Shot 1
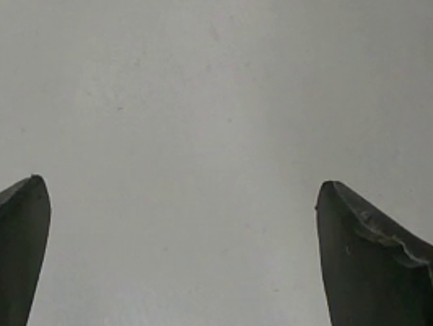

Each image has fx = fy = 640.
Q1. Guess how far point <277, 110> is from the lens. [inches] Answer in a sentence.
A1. In this image, the depth of point <277, 110> is roughly 15.4 inches.

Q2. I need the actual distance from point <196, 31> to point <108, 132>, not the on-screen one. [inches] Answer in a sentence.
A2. A string stretched from point <196, 31> to point <108, 132> would measure 3.4 inches.

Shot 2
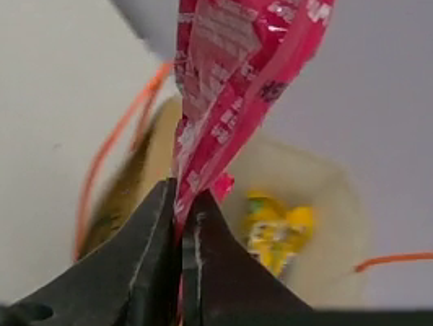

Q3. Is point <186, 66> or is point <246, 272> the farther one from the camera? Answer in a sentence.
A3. Of point <186, 66> and point <246, 272>, the one with the larger depth is point <186, 66>.

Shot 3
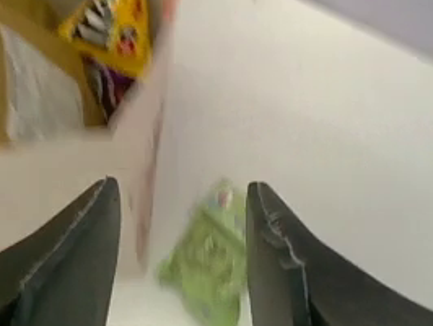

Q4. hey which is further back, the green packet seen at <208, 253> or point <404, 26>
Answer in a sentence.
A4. Between the green packet seen at <208, 253> and point <404, 26>, the object deeper in the scene is point <404, 26>.

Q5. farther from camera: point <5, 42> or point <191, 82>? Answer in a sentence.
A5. Between point <5, 42> and point <191, 82>, the one lying at greater depth is point <191, 82>.

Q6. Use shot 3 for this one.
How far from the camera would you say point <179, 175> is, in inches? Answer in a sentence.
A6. From the lens, point <179, 175> is about 20.7 inches away.

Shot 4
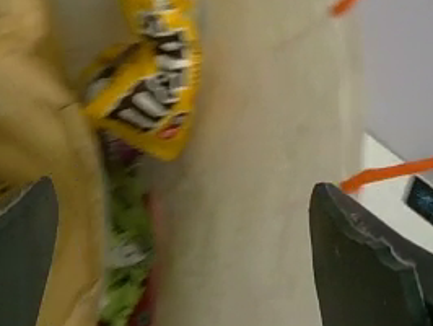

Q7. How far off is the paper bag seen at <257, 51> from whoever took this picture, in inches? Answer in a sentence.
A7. The camera's distance to the paper bag seen at <257, 51> comes out to 11.5 inches.

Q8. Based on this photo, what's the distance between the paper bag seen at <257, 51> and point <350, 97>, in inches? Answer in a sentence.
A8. The paper bag seen at <257, 51> and point <350, 97> are 2.7 inches apart.

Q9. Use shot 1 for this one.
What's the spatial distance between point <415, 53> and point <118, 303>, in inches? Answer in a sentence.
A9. Point <415, 53> and point <118, 303> sit about 9.2 inches from each other.

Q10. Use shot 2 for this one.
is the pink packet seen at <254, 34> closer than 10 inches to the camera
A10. yes

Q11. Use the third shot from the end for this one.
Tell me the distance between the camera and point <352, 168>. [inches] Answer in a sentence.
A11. The scene depth at point <352, 168> is 24.4 inches.

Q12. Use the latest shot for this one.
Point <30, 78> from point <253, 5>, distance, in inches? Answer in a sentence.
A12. Between point <30, 78> and point <253, 5>, the distance is 4.7 inches.

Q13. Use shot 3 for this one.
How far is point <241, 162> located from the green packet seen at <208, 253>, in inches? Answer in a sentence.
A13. distance from point <241, 162> to the green packet seen at <208, 253> is roughly 3.5 inches

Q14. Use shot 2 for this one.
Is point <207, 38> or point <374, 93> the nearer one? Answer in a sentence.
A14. Of the two, point <207, 38> and point <374, 93>, the one nearest the camera is point <207, 38>.

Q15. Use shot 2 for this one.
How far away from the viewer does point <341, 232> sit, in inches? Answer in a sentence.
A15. The depth of point <341, 232> is 17.1 inches.

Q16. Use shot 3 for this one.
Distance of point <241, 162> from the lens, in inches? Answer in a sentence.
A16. From the lens, point <241, 162> is about 21.0 inches away.

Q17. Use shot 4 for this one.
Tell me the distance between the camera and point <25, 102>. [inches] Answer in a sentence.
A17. Looking through the camera, point <25, 102> is about 8.3 inches away.

